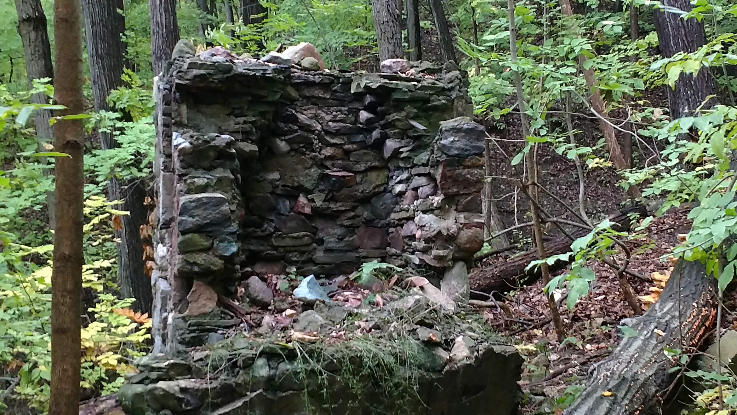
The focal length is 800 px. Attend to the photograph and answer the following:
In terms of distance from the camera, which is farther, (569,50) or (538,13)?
(538,13)

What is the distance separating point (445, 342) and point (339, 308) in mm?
942

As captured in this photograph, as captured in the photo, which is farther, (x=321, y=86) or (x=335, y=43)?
(x=335, y=43)

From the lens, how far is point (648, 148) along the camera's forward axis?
6846 mm

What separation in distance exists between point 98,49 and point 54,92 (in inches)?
299

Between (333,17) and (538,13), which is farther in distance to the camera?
(333,17)

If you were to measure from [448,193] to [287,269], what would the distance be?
59.2 inches

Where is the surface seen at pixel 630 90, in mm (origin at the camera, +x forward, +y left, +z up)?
(7886, -2681, 1197)

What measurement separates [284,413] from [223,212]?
1722 mm

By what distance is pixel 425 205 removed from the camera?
270 inches

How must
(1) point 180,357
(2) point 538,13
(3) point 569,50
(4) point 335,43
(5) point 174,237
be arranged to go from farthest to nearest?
(4) point 335,43, (2) point 538,13, (3) point 569,50, (5) point 174,237, (1) point 180,357

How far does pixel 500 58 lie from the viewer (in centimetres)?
727

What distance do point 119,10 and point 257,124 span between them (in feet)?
16.8

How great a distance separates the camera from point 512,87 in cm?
830

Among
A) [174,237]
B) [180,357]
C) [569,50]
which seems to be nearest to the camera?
[180,357]

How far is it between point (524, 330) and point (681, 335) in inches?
77.6

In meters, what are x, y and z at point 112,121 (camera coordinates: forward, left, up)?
(9.16, 2.79, 0.97)

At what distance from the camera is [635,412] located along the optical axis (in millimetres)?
4348

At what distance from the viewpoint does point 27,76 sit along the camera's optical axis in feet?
32.7

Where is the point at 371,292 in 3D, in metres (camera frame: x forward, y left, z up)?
(6.44, -0.05, -0.66)

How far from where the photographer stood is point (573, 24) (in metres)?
7.75

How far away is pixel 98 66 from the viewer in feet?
33.0

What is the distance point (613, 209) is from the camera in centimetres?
1098
